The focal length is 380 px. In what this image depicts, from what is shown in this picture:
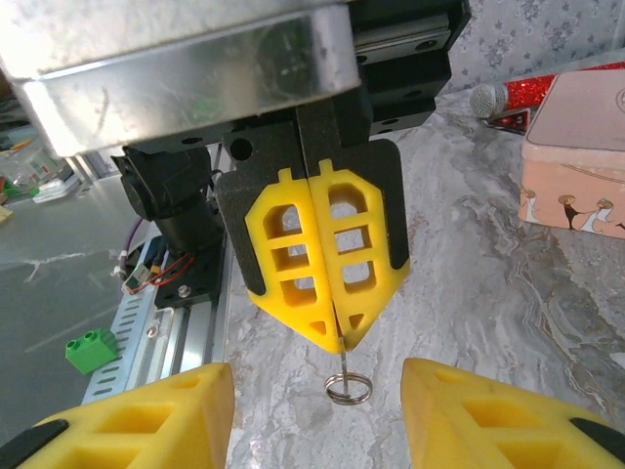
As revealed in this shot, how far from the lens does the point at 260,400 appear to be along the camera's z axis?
296 millimetres

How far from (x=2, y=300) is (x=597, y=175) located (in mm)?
670

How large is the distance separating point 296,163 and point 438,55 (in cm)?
6.2

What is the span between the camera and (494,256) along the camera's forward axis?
0.353 metres

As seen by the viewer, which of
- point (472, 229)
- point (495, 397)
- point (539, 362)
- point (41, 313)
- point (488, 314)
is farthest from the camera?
point (41, 313)

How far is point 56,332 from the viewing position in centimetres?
41.2

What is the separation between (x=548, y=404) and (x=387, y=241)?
0.187 ft

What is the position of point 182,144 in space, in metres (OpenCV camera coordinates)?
(-0.041, -0.029, 0.119)

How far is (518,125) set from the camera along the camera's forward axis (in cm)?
51.7

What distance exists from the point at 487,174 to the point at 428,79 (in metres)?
0.374

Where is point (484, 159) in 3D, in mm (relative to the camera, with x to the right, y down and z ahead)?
(216, -95, 480)

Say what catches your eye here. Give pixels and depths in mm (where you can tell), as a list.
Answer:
- thin metal key (345, 362)
- green brick (90, 349): 346 mm
- small split ring (349, 389)

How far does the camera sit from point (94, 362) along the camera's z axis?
354 millimetres

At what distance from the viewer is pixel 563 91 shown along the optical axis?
392mm

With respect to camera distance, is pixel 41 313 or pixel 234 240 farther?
pixel 41 313

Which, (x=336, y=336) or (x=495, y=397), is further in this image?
(x=336, y=336)

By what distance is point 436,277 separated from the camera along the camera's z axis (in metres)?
0.351

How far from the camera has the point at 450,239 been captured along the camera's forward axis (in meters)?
0.384
